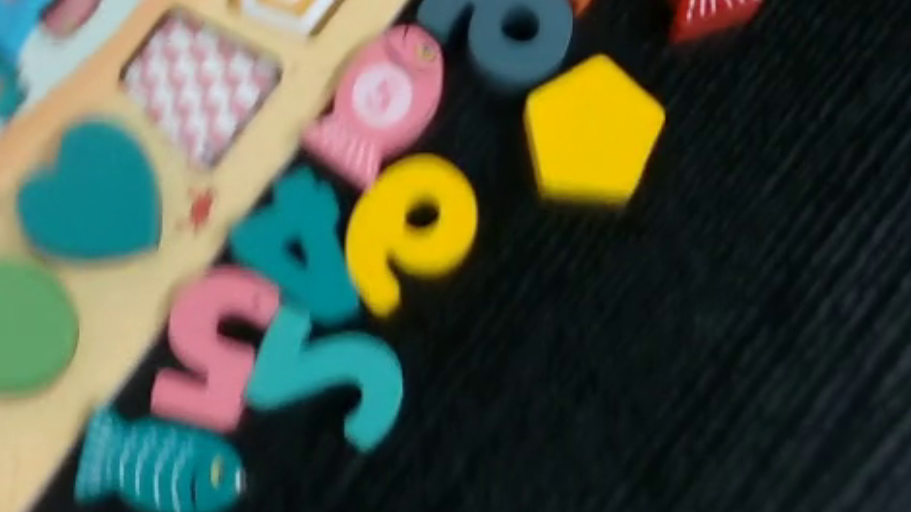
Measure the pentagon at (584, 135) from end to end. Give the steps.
True span ≈ 3.6 cm
Edges: (558, 199), (615, 64)
Apparent span = √((615 − 558)² + (199 − 64)²) = 147 px
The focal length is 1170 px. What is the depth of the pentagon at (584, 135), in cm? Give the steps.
Distance from the camera = focal length × true span ÷ apparent span = 1170 × 3.6 ÷ 147 = 28.7 cm
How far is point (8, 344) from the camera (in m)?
0.30
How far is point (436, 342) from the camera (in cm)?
29.6
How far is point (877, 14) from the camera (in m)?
0.30
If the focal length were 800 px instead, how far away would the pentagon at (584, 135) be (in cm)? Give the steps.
Distance from the camera = focal length × true span ÷ apparent span = 800 × 3.6 ÷ 147 = 19.6 cm
